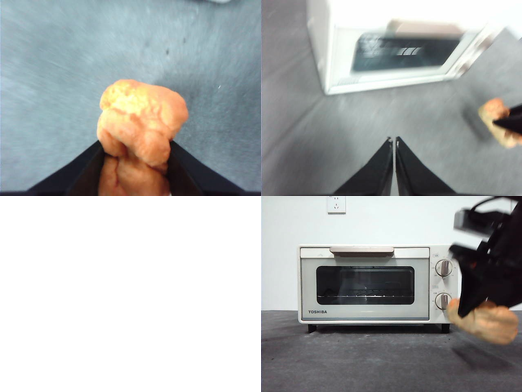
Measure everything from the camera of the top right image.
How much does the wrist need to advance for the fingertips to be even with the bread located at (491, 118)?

around 23.2 centimeters

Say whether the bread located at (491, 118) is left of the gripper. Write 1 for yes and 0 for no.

0

